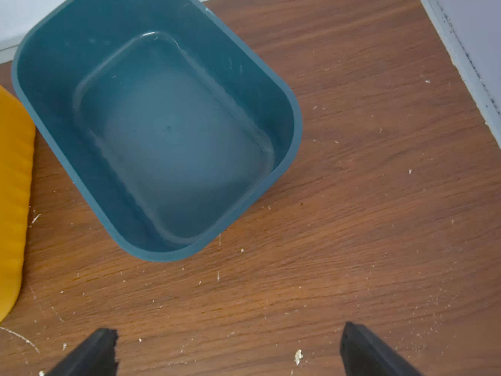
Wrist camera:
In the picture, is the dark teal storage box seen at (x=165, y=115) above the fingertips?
Yes.
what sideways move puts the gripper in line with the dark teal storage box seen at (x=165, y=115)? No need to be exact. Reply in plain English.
0.06 m left.
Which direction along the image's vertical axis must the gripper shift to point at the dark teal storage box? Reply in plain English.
Looks like up.
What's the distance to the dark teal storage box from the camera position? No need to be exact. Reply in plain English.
I'd estimate 0.27 m.
